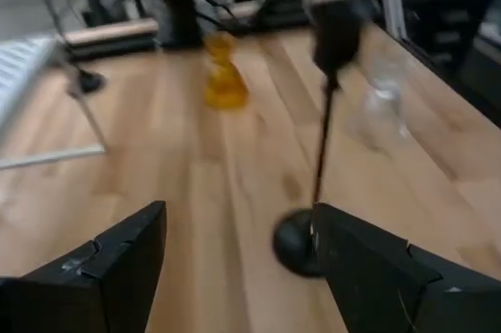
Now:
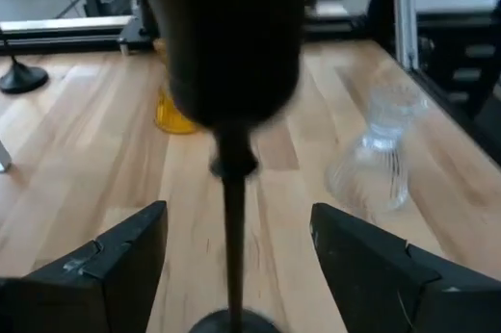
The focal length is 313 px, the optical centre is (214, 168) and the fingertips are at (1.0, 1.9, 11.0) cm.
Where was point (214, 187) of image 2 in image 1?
[265, 141]
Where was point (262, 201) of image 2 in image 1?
[302, 147]
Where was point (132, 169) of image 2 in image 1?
[200, 139]
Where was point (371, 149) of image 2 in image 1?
[376, 99]
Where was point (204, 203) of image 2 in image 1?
[262, 154]
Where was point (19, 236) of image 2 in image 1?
[135, 191]
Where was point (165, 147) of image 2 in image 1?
[219, 120]
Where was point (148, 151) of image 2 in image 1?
[207, 125]
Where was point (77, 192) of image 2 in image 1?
[165, 159]
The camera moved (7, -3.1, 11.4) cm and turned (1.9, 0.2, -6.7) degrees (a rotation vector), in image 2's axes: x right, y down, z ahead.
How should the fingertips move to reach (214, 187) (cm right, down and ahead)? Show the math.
Same point in image 1: (265, 141)
Lens distortion: small
With the camera's turn undone = (265, 141) rotated by (-1.9, -0.2, 6.7) degrees = (266, 157)
Parallax in x = 266 - 214 = 52 px
Pixels from centre = 266 - 214 = 52 px
Depth = (focal length * move right - pixels from centre * move ahead) / parallax = (313 * 7 - 52 * 11.4) / 52 = (2191 - 592.8) / 52 = 1598.2 / 52 = 30.7 cm
Right of the camera = (x - centre x) * depth / focal length = (214 - 214) * 30.7 / 313 = 0.0 cm
Down from the camera = (y - centre y) * depth / focal length = (187 - 168) * 30.7 / 313 = 1.9 cm
Offset = (right, down, depth) - fingertips = (0.0, 1.9, 30.7) - (1.0, 1.9, 11.0) = (-1.0, 0.0, 19.7) cm
Between the fingers? no
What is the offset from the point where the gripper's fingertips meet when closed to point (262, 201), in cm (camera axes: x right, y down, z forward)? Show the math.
Same point in image 1: (302, 147)
Lens distortion: small
With the camera's turn undone = (302, 147) rotated by (-1.9, -0.2, 6.7) degrees = (302, 168)
Parallax in x = 302 - 262 = 40 px
Pixels from centre = 302 - 214 = 88 px
Depth = (focal length * move right - pixels from centre * move ahead) / parallax = (313 * 7 - 88 * 11.4) / 40 = (2191 - 1003.2) / 40 = 1187.8 / 40 = 29.7 cm
Right of the camera = (x - centre x) * depth / focal length = (262 - 214) * 29.7 / 313 = 4.6 cm
Down from the camera = (y - centre y) * depth / focal length = (201 - 168) * 29.7 / 313 = 3.1 cm
Offset = (right, down, depth) - fingertips = (4.6, 3.1, 29.7) - (1.0, 1.9, 11.0) = (3.6, 1.2, 18.7) cm
Between the fingers? no
